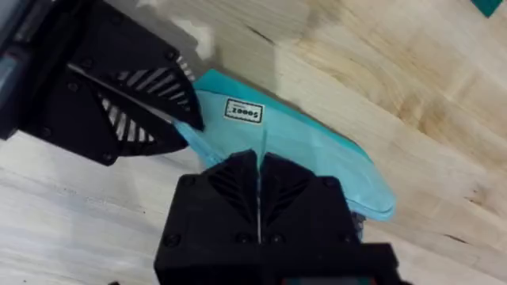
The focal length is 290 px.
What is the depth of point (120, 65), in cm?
16.9
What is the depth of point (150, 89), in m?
0.190
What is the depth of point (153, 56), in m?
0.177
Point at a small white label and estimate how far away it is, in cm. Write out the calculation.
Location: (243, 111)
Opposite edges: (226, 107), (262, 114)
Span in pixels = sqrt((262 - 226)^2 + (114 - 107)^2) = 37 px
Actual span ≈ 3.2 cm
Distance = focal length * actual span / span in pixels = 290 * 3.2 / 37 = 25.1 cm
